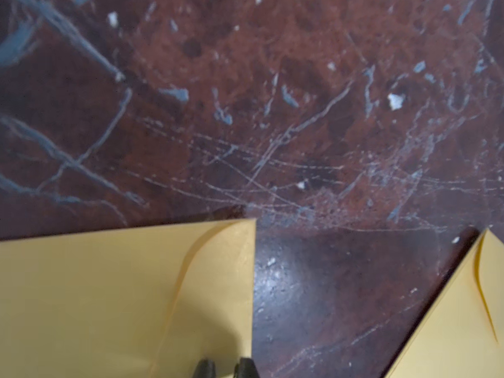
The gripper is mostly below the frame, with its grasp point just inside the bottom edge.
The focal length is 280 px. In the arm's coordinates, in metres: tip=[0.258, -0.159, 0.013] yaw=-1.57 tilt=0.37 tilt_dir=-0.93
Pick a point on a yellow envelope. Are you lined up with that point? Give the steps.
Yellow envelope: pixel (494, 324)
Where the gripper would land: (224, 369)
Offset right in the picture ≈ 0.135 m
Offset up in the picture ≈ -0.010 m (as if seen from straight overhead; perspective puts the point's pixel above the landing spot)
Picture right, in the arm's axes = (cos(yaw), sin(yaw)) = (cos(-1.57), sin(-1.57)) = (0.001, -1.000)
Picture up, in the arm's axes = (-sin(yaw), cos(yaw)) = (1.000, 0.001)
Move = offset right × picture right + offset up × picture up = 0.135 × (0.001, -1.000) + (-0.010) × (1.000, 0.001) = (-0.010, -0.135) m
Goal = tip + move = (0.258, -0.159) + (-0.010, -0.135) = (0.248, -0.294) m
Length of the move = √((-0.010)² + (-0.135)²) = 0.135 m
Lined up (within 0.02 m)? 0.135 ≥ 0.02, so no
